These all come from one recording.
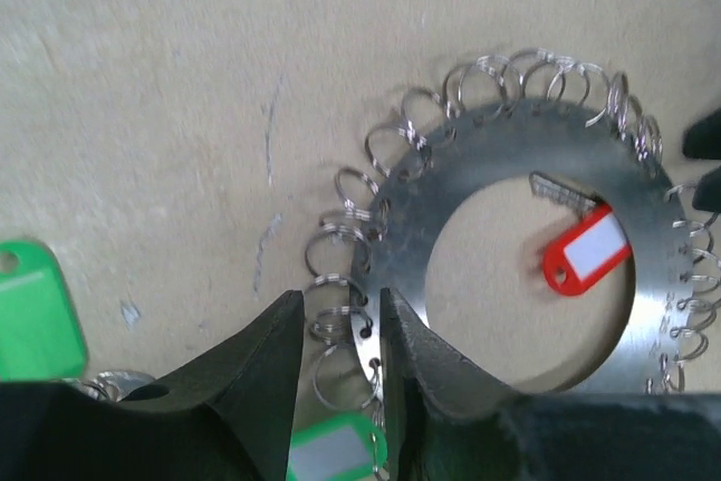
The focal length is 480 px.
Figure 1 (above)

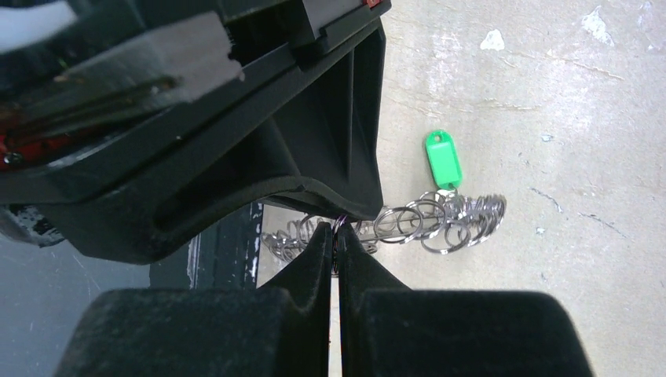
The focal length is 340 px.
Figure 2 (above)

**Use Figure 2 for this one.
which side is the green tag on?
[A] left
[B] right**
B

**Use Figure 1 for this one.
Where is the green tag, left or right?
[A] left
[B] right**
A

